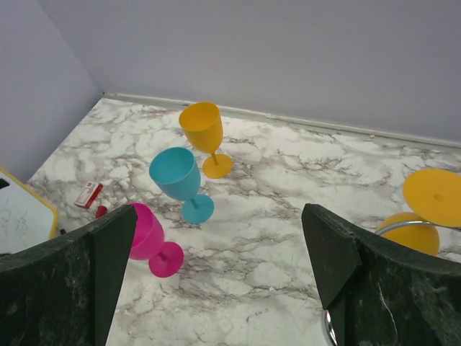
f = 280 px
<question>Estimate the straight-line distance from the gripper tips to the orange disc at pixel (431, 189).
1) 13.4 cm
2) 19.3 cm
3) 9.4 cm
4) 27.6 cm</question>
<answer>4</answer>
